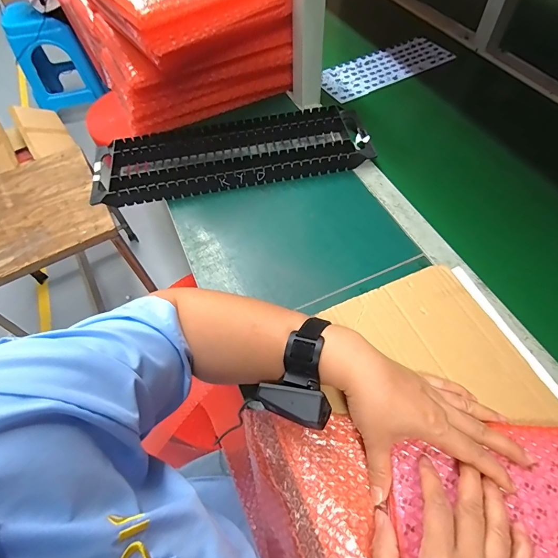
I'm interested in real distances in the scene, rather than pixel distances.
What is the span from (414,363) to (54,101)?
2.362 metres

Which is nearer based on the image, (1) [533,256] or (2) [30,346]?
(2) [30,346]

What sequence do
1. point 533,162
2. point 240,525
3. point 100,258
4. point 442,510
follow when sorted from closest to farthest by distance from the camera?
point 442,510 < point 240,525 < point 533,162 < point 100,258

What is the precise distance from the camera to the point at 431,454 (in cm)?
33.3

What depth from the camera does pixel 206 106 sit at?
662mm

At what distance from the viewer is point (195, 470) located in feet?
1.834

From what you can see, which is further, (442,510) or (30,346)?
(442,510)

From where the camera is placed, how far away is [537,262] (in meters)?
0.786

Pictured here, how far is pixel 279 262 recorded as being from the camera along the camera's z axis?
1.625 ft

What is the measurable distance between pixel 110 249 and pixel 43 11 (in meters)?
1.229

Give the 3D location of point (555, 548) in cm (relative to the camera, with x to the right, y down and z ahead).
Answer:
(22.9, 22.3, 28.8)

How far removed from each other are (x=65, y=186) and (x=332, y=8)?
1596 millimetres

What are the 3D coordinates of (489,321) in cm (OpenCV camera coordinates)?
(25.3, 5.1, 41.9)

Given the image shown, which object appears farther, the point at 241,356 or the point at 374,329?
the point at 374,329

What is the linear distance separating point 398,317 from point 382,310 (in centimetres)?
2.1

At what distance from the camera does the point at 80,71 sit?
1.942 m

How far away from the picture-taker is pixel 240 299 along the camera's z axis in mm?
391

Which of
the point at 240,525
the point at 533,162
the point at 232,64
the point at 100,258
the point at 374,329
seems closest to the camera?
the point at 374,329

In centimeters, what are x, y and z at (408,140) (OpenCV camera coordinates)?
(32.2, -34.4, 87.2)

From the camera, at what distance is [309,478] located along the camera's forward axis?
1.107ft

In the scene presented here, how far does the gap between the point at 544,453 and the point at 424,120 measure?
756mm

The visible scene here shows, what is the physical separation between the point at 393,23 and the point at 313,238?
1856mm

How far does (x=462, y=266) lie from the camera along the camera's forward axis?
1.546ft
